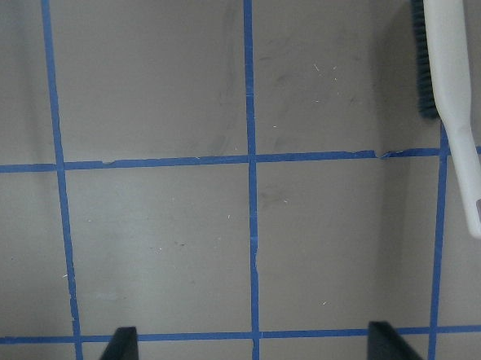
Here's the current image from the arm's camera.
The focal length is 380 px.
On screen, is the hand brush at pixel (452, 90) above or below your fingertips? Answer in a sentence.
The hand brush at pixel (452, 90) appears above the fingertips in the picture.

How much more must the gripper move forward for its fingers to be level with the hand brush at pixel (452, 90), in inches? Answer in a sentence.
The forward offset of the hand brush at pixel (452, 90) from the gripper's fingertips along the tool axis is 10.3 inches.

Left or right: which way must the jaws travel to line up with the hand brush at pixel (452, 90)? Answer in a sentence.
With respect to the fingers, the hand brush at pixel (452, 90) is located on the right.

